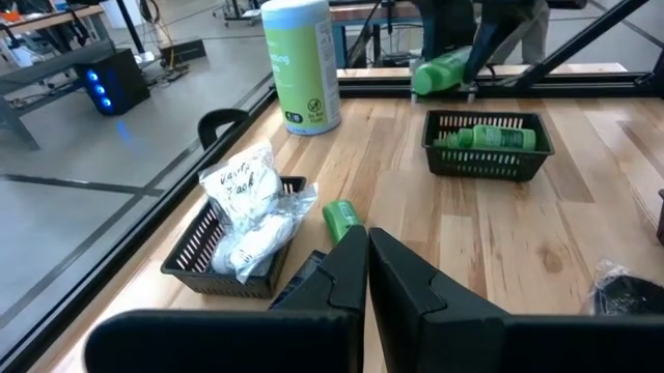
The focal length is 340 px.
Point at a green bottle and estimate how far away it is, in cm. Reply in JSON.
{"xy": [439, 74], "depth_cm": 32.7}
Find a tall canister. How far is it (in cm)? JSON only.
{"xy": [296, 19], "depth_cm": 49.9}
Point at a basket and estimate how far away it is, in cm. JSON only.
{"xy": [508, 165], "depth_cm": 43.1}
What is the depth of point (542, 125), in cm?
45.0
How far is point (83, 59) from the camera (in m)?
3.127
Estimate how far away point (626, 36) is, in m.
3.184
